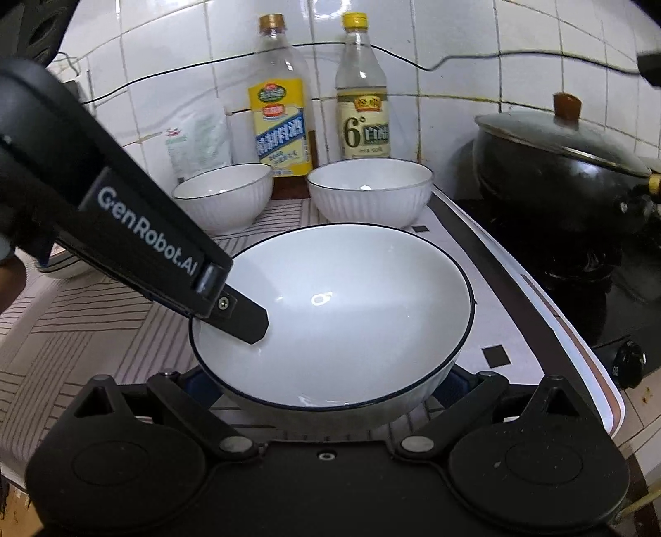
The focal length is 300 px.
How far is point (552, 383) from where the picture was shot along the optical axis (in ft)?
0.231

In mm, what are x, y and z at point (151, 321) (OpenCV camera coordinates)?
(-141, 31, 221)

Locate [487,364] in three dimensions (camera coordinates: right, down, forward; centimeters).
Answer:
(9.4, 4.7, 15.6)

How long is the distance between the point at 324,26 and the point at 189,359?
0.447 metres

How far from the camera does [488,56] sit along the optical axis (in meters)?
0.340

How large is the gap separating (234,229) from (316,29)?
0.315 m

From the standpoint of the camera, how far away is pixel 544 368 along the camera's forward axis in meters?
0.144

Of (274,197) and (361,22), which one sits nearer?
(361,22)

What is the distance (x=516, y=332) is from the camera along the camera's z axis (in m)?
0.171

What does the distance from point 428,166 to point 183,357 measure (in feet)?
1.481

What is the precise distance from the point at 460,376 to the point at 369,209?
0.174m

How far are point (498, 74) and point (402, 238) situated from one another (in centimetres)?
45.7

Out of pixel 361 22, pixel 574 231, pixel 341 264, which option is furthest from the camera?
pixel 361 22

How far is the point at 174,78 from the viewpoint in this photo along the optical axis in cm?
35.1

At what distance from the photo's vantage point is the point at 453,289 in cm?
11.9

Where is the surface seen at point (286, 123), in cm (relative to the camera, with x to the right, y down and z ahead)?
(-4.8, -19.8, 34.2)

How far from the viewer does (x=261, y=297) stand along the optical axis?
0.510 ft

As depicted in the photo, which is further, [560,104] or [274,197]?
[274,197]

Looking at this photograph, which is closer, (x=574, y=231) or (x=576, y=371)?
(x=576, y=371)

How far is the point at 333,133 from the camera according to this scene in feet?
1.401

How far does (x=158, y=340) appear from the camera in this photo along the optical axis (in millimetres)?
201

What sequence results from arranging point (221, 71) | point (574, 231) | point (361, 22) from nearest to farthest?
point (574, 231) < point (361, 22) < point (221, 71)

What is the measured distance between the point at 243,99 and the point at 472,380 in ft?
1.508
